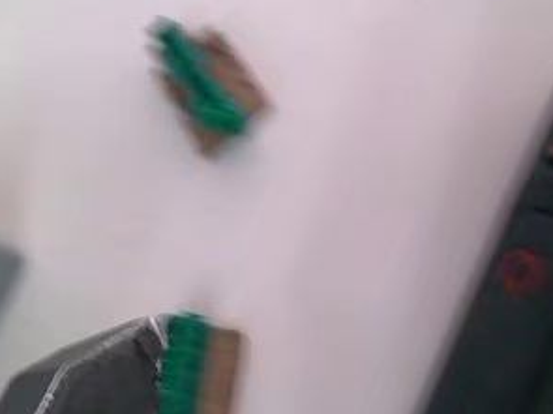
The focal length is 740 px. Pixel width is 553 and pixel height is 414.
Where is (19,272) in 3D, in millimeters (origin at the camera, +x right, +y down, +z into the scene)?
(-84, 22, 250)

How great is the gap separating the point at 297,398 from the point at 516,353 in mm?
66

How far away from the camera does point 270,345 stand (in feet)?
0.650

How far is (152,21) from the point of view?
253mm

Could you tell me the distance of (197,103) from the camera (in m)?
0.226

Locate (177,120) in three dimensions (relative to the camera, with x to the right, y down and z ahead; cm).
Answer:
(-3.0, -2.6, 23.7)

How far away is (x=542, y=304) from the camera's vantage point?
14.5cm

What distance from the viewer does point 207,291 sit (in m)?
0.212

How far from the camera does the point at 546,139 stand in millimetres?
162

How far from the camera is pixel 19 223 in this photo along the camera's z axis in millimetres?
254

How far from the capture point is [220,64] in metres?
0.232

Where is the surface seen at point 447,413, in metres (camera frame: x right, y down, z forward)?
(0.036, 0.043, 0.148)

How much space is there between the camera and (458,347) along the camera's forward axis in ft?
0.506
